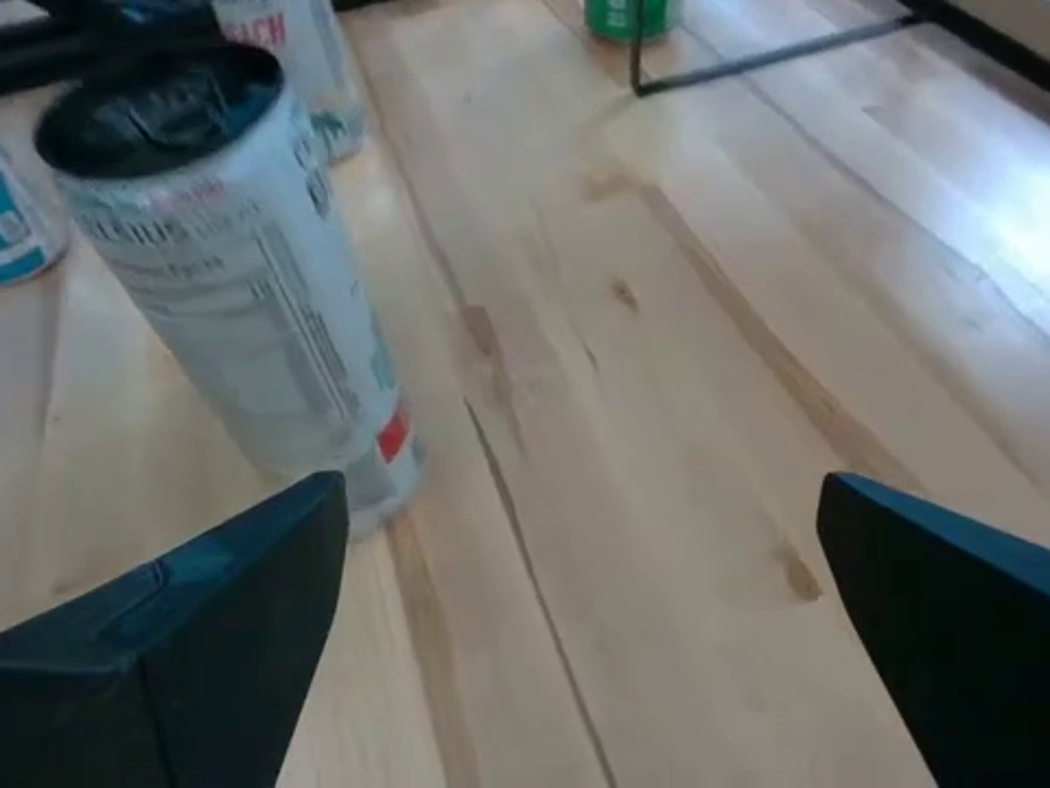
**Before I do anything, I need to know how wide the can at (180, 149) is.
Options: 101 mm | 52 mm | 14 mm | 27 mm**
52 mm

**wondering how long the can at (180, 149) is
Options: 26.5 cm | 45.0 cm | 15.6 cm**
15.6 cm

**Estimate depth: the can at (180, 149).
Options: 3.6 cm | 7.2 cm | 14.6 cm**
14.6 cm

